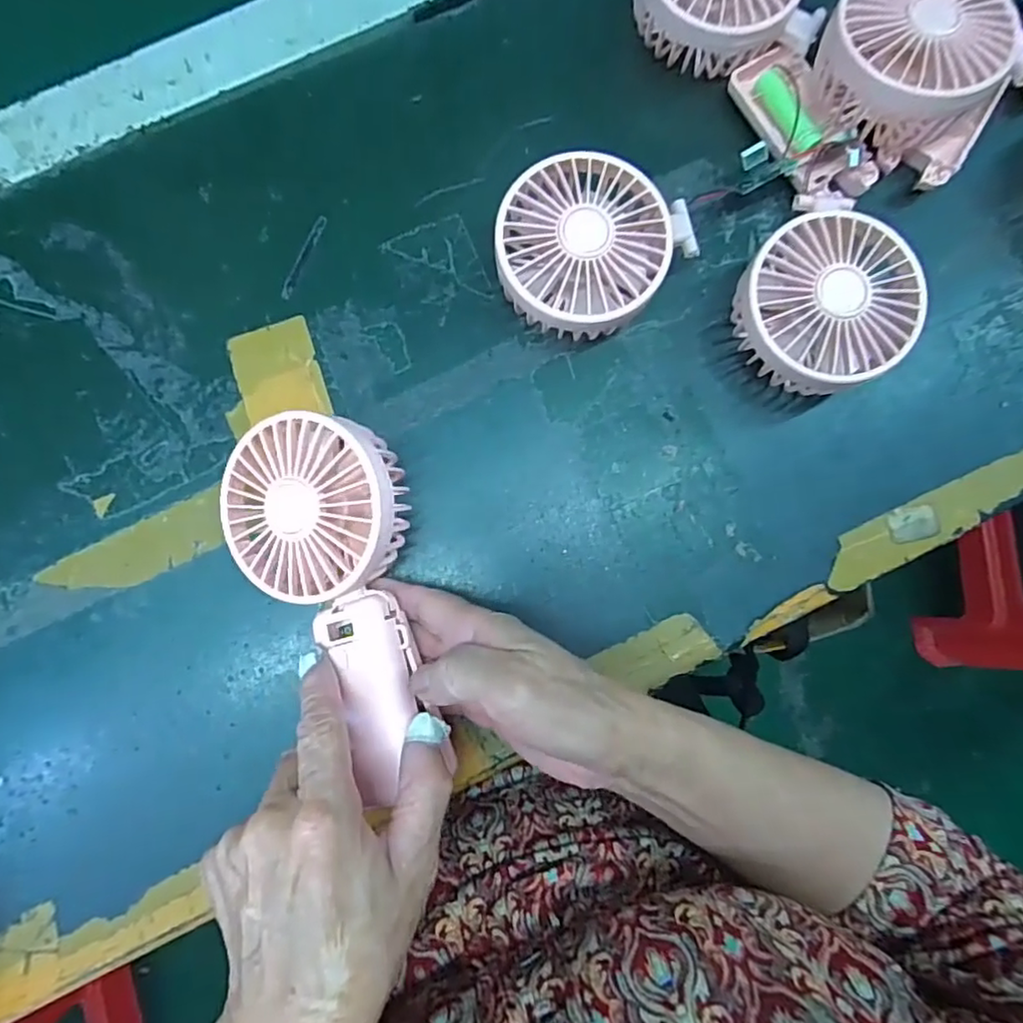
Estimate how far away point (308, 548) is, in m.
0.265
